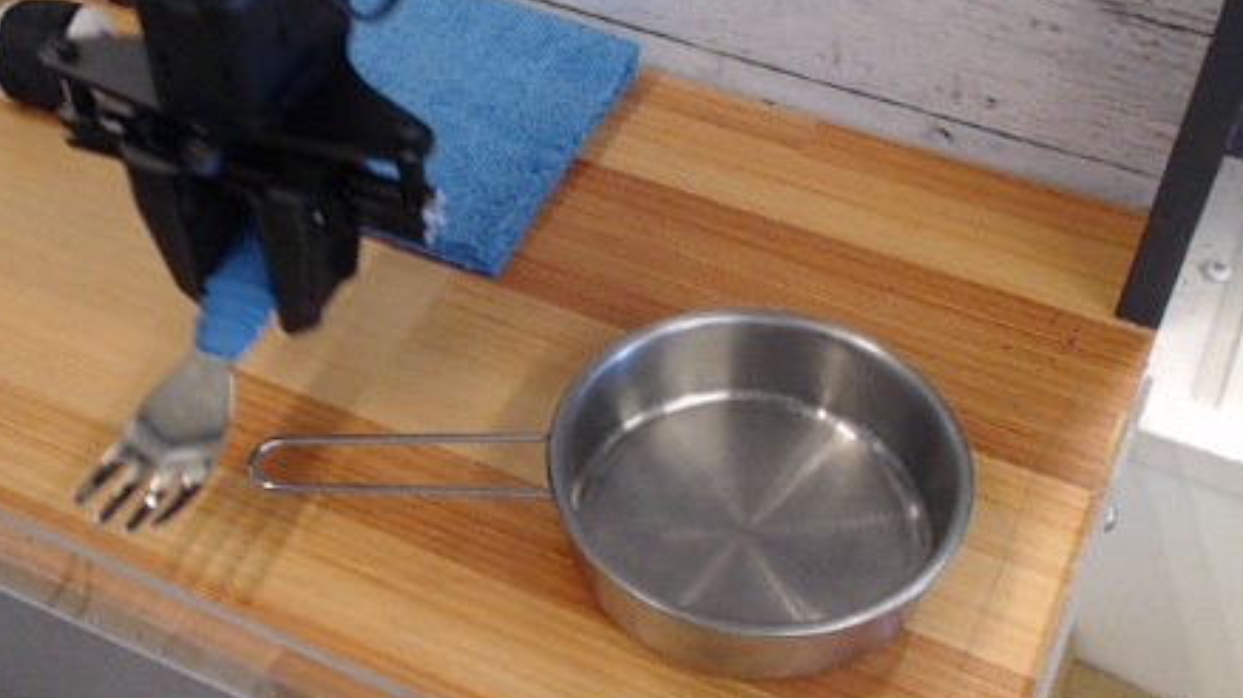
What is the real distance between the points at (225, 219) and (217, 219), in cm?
0.4
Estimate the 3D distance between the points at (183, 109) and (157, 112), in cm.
0.9
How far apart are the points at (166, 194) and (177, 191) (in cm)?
0.3
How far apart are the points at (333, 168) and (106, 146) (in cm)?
6.5
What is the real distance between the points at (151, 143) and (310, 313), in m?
0.057
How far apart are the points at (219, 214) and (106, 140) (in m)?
0.034
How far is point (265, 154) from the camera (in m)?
0.415
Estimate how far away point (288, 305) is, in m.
0.430
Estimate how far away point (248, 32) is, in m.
0.376
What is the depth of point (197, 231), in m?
0.434
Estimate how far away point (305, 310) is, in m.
0.429
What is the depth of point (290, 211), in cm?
40.2
